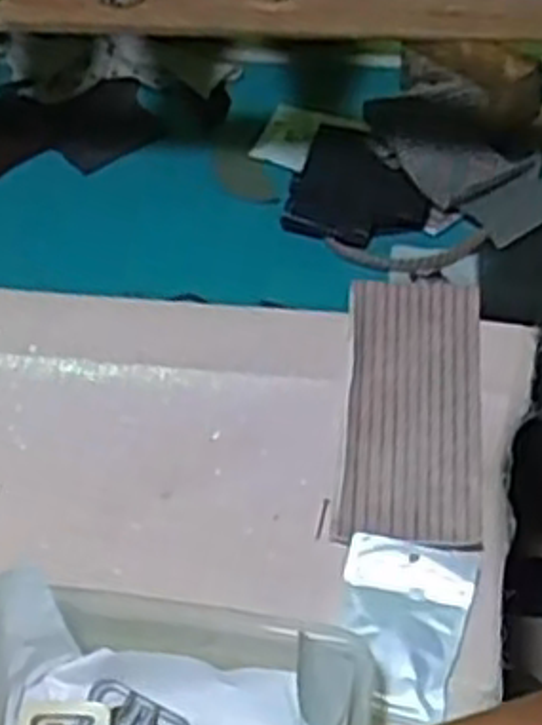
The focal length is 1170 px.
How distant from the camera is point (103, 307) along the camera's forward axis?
2.485ft

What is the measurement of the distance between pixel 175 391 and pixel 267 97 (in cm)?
51.3

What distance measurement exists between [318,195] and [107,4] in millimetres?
262

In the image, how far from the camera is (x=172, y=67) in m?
1.155

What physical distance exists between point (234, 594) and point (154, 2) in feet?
1.328

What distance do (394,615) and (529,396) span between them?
0.588 ft

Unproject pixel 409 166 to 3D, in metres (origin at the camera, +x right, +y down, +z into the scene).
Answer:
(0.119, -0.168, 1.035)

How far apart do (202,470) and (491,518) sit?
16.9cm

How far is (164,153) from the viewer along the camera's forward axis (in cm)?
107.5

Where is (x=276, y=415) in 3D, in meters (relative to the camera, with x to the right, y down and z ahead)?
(0.003, 0.033, 0.712)

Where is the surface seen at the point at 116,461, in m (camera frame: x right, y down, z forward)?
(-0.093, 0.060, 0.694)

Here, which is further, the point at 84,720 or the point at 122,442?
the point at 122,442

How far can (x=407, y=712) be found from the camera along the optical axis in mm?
593

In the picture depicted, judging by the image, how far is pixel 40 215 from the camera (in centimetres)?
106.8

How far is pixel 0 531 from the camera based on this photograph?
672mm

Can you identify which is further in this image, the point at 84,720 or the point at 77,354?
the point at 77,354

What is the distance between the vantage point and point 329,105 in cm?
117.1

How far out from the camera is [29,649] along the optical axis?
0.578m

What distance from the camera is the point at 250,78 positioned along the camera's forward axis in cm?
116.0

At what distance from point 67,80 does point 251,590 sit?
695 mm
